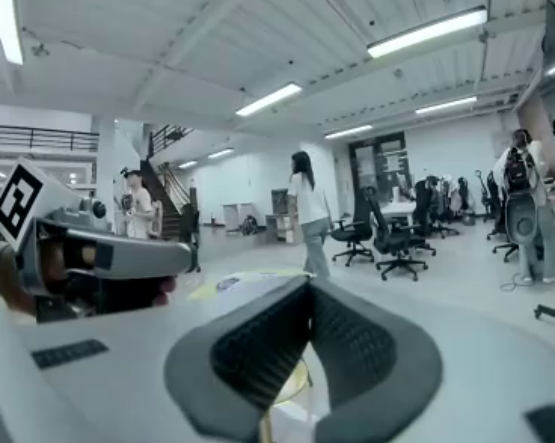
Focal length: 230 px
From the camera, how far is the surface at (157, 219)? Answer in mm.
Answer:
2203 millimeters
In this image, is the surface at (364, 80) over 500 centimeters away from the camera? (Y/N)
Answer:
N
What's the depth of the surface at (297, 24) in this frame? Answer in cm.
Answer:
168.7 centimeters
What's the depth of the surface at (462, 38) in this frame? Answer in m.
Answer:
1.422 meters
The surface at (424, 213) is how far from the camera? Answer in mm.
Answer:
2692 millimeters
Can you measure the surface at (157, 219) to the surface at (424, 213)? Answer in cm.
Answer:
318.5 centimeters
